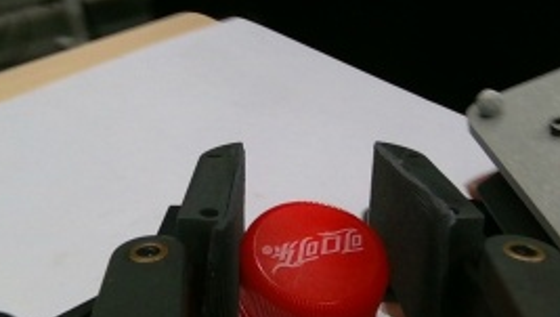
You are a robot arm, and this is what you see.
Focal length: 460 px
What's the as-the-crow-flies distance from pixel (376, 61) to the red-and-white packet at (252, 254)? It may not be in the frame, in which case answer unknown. unknown
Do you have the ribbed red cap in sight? yes
